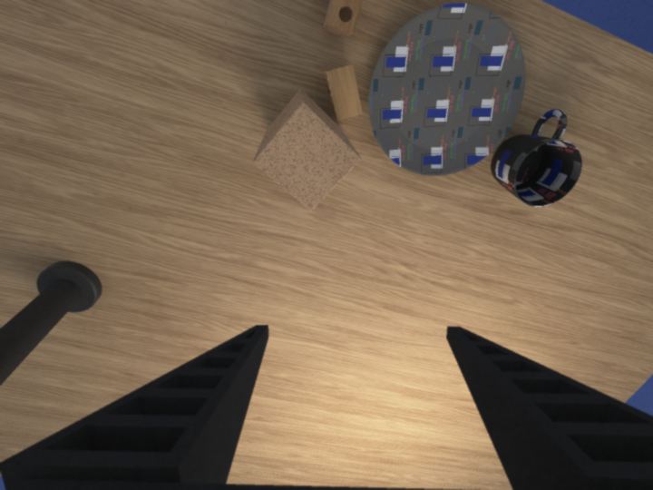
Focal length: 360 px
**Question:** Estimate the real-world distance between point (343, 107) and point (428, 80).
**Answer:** about 0.130 m

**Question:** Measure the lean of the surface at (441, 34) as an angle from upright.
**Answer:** about 72°

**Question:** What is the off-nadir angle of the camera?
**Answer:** about 27°

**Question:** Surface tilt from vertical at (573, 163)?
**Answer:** about 3°

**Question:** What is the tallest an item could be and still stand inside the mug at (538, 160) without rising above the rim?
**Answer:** about 0.076 m

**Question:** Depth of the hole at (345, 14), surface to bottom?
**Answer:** about 0.011 m

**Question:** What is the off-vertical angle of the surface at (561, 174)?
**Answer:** about 4°

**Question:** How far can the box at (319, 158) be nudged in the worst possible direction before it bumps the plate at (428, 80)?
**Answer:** about 0.041 m

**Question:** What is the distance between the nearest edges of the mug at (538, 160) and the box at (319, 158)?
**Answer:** about 0.235 m

